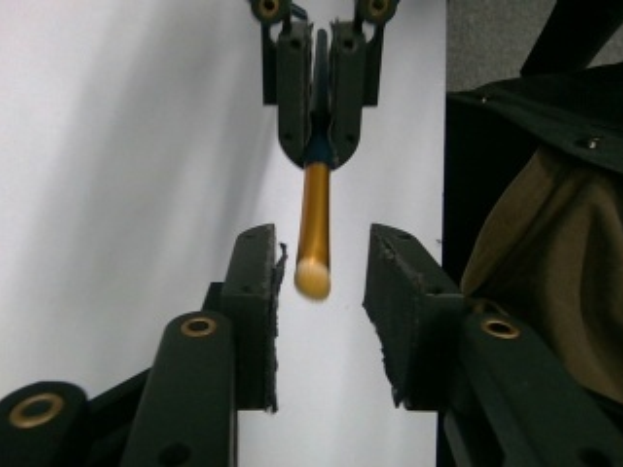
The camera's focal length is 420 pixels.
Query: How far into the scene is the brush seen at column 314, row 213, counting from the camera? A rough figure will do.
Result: 107 millimeters
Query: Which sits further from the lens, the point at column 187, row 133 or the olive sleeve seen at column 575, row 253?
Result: the olive sleeve seen at column 575, row 253
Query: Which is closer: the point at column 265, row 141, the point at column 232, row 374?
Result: the point at column 232, row 374
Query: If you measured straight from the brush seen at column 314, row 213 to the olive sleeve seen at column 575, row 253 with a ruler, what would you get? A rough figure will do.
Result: 259 millimeters
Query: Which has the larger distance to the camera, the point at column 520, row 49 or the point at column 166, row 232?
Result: the point at column 520, row 49
